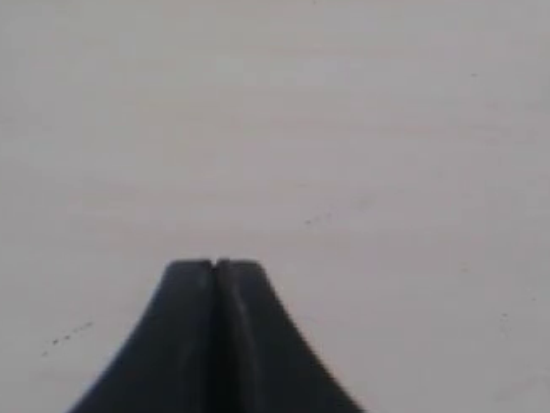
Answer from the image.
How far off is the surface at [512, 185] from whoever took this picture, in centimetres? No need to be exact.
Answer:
41 centimeters
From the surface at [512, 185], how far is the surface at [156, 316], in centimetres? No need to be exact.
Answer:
33 centimeters
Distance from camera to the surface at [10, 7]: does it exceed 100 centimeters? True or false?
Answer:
false
